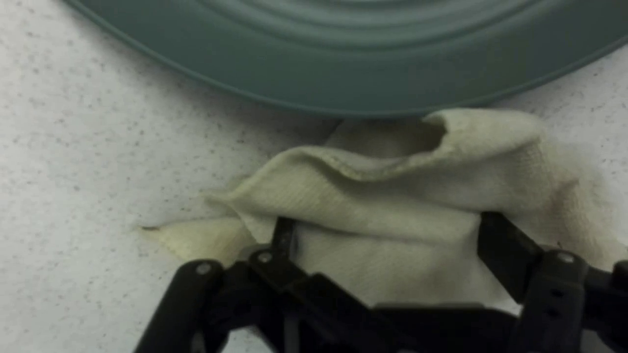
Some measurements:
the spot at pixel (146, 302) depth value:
19.5 cm
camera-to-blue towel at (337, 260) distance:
blue towel not found
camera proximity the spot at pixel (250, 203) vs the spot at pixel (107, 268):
the spot at pixel (250, 203)
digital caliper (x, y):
not in this picture
